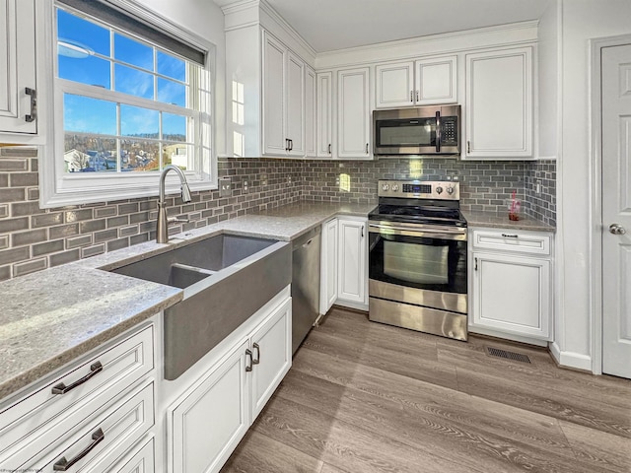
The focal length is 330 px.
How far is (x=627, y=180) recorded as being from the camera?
204 centimetres

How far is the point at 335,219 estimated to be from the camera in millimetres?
3035

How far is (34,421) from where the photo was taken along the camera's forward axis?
71cm

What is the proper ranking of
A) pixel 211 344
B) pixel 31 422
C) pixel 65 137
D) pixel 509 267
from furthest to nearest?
1. pixel 509 267
2. pixel 65 137
3. pixel 211 344
4. pixel 31 422

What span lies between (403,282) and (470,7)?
2111 mm

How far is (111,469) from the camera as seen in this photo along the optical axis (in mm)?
890

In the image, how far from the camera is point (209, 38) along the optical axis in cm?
224

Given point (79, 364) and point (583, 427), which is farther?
point (583, 427)

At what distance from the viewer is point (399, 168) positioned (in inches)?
135

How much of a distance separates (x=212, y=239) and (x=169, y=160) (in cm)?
58

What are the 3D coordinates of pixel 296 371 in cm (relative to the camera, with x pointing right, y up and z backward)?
(-13, -90, -222)

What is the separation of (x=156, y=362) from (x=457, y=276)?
89.2 inches

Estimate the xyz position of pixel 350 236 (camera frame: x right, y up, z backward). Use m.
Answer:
(0.32, 0.00, -3.02)

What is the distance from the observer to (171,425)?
1.08 m

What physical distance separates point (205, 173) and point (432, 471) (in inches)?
85.1

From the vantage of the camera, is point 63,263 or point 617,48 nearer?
point 63,263

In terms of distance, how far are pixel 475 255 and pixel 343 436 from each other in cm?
169

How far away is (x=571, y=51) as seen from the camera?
2105 mm

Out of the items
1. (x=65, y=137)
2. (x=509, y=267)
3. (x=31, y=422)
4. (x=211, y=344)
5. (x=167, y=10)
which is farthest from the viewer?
(x=509, y=267)

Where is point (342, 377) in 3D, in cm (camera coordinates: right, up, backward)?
(18, -91, -216)

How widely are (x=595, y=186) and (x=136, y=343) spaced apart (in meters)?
2.62

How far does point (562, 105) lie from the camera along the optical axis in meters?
2.16

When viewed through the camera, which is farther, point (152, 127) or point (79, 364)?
point (152, 127)
